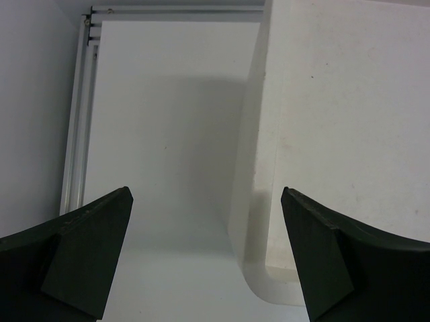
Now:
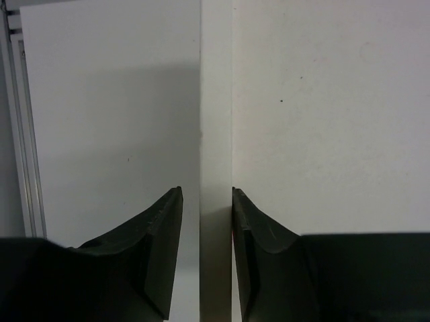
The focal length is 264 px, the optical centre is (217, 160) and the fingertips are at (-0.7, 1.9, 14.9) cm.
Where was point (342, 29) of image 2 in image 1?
[357, 39]
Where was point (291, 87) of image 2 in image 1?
[319, 69]
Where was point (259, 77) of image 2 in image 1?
[299, 61]
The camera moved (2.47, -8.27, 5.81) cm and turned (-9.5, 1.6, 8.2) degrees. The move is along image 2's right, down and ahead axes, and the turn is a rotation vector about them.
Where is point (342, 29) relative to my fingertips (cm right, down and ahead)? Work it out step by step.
Match in image 1: (357, 39)
Lens distortion: small
Without the rotation = (357, 39) rotated by (9.5, -1.6, -8.2) degrees = (338, -37)
Parallax in y = -37 − 29 = -66 px
Pixels from centre = -37 − 160 = -197 px
Depth = (focal length × move down − pixels from centre × move ahead) / parallax = (264 × (-8.27) − (-197) × 5.81) / (-66) = (-2183.28 − (-1144.57)) / (-66) = -1038.71 / (-66) = 15.7 cm
Right of the camera ≈ 7.6 cm
Down from the camera ≈ -7.9 cm
Offset = (right, down, depth) − fingertips = (7.6, -7.9, 15.7) − (-0.7, 1.9, 14.9) = (8.3, -9.8, 0.8) cm
If I closed now, would that point be between the fingertips? no
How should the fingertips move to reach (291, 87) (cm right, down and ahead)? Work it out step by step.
Match in image 1: (319, 69)
Lens distortion: small
Without the rotation = (319, 69) rotated by (9.5, -1.6, -8.2) degrees = (300, 3)
Parallax in y = 3 − 87 = -84 px
Pixels from centre = 3 − 160 = -157 px
Depth = (focal length × move down − pixels from centre × move ahead) / parallax = (264 × (-8.27) − (-157) × 5.81) / (-84) = (-2183.28 − (-912.17)) / (-84) = -1271.11 / (-84) = 15.1 cm
Right of the camera = (x − centre x) × depth / focal length = (291 − 217) × 15.1 / 264 = 4.2 cm
Down from the camera = (y − centre y) × depth / focal length = (87 − 160) × 15.1 / 264 = -4.2 cm
Offset = (right, down, depth) − fingertips = (4.2, -4.2, 15.1) − (-0.7, 1.9, 14.9) = (4.9, -6.1, 0.2) cm
If I closed now, would that point be between the fingertips? no
